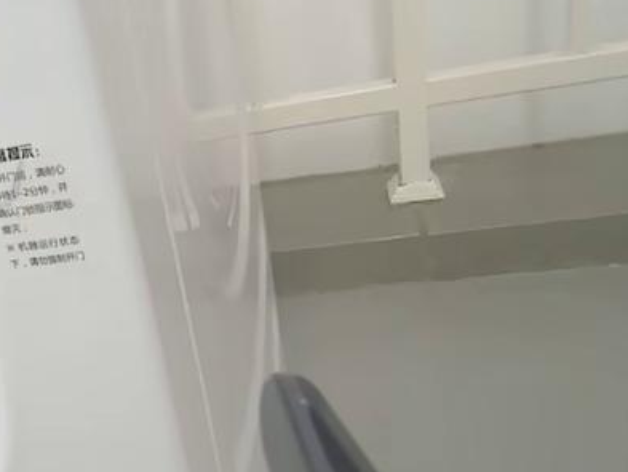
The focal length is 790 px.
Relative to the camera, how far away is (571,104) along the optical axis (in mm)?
1350

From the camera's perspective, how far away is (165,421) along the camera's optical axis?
306 millimetres

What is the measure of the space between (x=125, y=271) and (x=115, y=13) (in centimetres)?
8.7

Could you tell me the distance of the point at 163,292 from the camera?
30.3 cm

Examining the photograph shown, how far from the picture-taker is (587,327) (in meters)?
1.042

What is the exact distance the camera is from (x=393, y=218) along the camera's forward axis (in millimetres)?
1208

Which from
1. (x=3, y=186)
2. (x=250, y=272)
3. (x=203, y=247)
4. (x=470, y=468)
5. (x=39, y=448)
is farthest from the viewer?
(x=470, y=468)

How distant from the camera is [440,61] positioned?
4.075 feet

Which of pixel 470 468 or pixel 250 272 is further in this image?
pixel 470 468

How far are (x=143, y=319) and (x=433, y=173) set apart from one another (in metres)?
1.085

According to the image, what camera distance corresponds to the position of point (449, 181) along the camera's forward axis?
1313 mm

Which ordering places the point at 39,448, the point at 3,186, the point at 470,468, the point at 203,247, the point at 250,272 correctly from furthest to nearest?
1. the point at 470,468
2. the point at 250,272
3. the point at 203,247
4. the point at 39,448
5. the point at 3,186

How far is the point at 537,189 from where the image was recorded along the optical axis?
123.6cm

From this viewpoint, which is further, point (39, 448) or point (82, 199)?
point (39, 448)

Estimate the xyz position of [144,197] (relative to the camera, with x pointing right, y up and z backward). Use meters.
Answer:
(-0.061, 0.015, -0.286)

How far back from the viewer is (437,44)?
1233 mm

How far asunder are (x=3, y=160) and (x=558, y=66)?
106.0cm

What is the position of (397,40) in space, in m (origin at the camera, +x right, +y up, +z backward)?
(0.102, 0.263, -1.188)

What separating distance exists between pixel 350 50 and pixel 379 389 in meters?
0.523

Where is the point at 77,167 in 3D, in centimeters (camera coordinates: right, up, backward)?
(-7.9, 2.4, -26.1)

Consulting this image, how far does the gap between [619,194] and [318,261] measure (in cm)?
38.7

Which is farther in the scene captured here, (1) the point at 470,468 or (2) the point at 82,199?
(1) the point at 470,468

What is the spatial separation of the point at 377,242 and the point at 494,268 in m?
0.154
